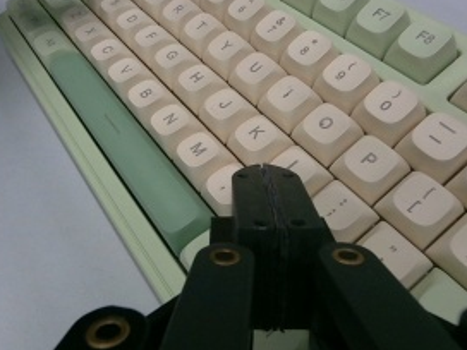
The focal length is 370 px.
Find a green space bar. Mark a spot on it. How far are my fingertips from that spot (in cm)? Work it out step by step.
Where the fingertips would meet: at (258, 193), depth ≈ 11.2 cm
Green space bar: at (177, 211), depth ≈ 12.2 cm
Ahead = object depth − fingertip depth = 12.2 − 11.2 = 1.0 cm
Right of the fingertips ≈ -2.6 cm
Down from the fingertips ≈ 0.7 cm
Distance = √(ahead² + right² + down²) = √(1.0² + (-2.6)² + 0.7²) = 2.9 cm
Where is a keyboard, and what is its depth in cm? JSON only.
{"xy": [206, 71], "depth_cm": 15.1}
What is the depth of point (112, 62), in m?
0.166
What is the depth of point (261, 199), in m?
0.078
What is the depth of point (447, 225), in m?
0.103
